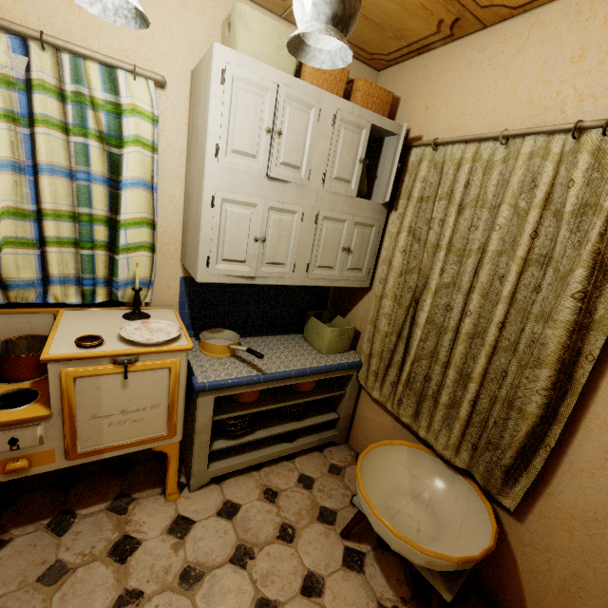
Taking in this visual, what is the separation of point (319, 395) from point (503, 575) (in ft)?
4.52

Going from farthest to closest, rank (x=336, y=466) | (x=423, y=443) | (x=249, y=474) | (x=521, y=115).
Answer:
(x=336, y=466), (x=249, y=474), (x=423, y=443), (x=521, y=115)

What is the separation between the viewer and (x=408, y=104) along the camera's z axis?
208cm

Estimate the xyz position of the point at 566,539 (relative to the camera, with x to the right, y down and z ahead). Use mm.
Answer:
(1179, 1055, 1364)

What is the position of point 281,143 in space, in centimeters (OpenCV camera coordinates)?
(-12, -86, 164)

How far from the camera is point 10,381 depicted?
5.00ft

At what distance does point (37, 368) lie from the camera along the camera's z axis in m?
1.57

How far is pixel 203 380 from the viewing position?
174cm

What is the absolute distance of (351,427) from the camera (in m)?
2.60

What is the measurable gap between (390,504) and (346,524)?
32 cm

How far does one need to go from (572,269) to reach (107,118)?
2.25 m

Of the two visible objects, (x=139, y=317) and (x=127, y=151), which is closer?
(x=127, y=151)

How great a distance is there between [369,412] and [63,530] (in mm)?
2003

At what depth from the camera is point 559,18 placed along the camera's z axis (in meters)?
1.38

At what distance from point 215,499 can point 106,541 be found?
0.58 metres

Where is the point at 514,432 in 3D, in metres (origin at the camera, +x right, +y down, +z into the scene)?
(0.98, 0.60, 1.42)

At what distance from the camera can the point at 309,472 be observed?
226 centimetres

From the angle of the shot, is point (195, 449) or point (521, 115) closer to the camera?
point (521, 115)

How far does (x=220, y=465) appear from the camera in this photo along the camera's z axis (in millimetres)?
2021

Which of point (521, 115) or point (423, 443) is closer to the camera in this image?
point (521, 115)

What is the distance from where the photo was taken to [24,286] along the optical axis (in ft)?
5.31

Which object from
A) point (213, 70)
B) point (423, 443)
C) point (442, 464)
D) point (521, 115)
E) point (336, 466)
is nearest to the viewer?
point (213, 70)

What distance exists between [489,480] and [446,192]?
60.6 inches
